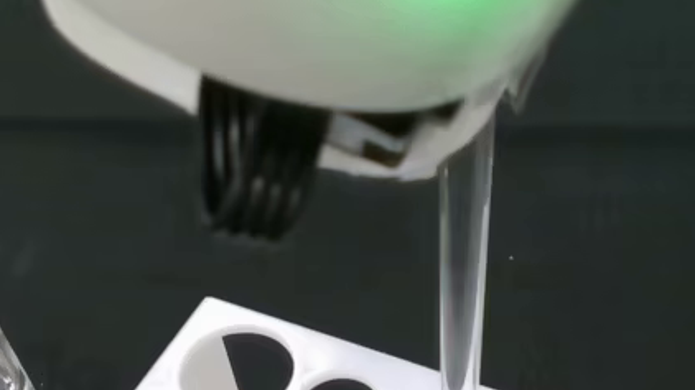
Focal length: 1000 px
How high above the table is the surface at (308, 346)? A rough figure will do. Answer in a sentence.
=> Its height is 9 centimeters.
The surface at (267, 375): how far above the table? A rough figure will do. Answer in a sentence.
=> Its height is 7 centimeters.
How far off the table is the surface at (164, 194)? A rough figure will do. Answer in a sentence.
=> Its height is 0 centimeters.
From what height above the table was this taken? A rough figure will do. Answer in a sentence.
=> The camera is at 30 centimeters.
